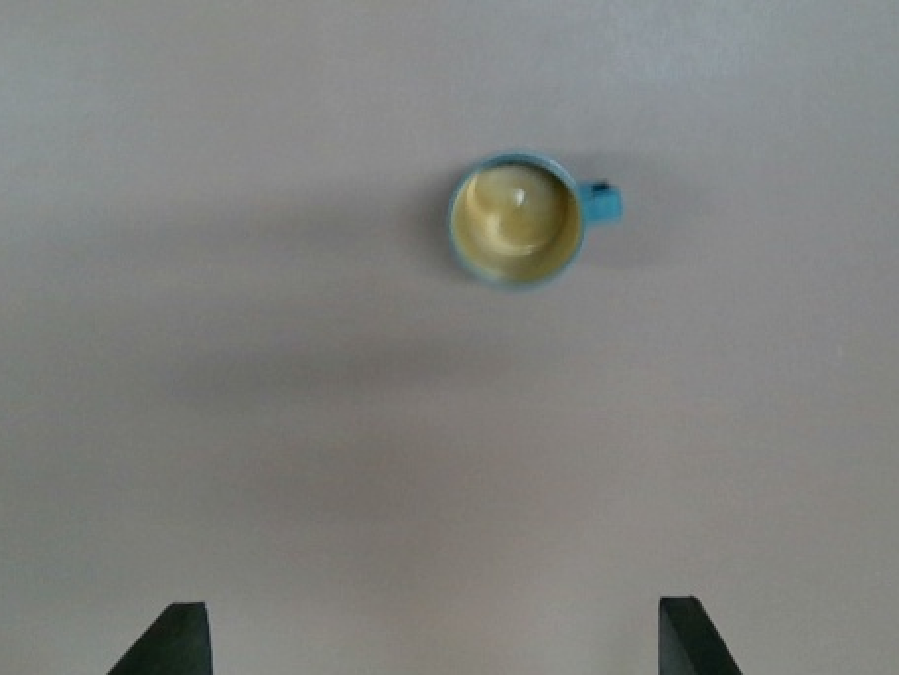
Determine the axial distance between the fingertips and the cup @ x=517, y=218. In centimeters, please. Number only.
39.7
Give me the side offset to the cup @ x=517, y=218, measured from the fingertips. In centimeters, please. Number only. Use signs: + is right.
3.7
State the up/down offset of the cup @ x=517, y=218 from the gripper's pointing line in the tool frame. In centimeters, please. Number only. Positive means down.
-9.8
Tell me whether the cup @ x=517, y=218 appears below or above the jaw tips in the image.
above
